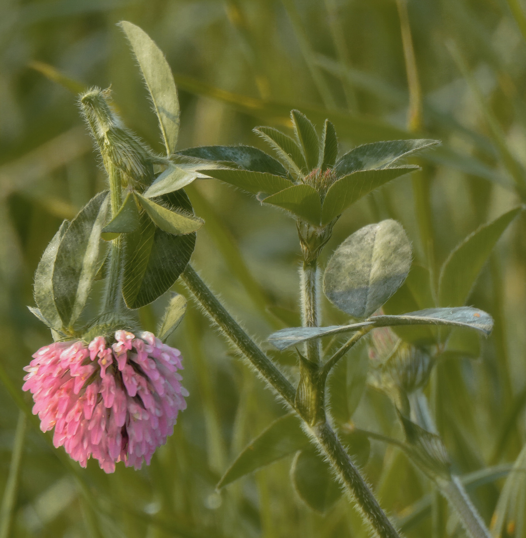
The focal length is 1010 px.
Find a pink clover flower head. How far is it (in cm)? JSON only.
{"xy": [108, 396], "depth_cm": 16.5}
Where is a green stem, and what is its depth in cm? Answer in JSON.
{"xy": [115, 248], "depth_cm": 17.1}
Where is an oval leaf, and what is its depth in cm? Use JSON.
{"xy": [79, 259], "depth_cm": 17.0}
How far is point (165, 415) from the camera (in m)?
0.169
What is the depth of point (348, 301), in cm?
17.2
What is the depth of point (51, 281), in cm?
16.7
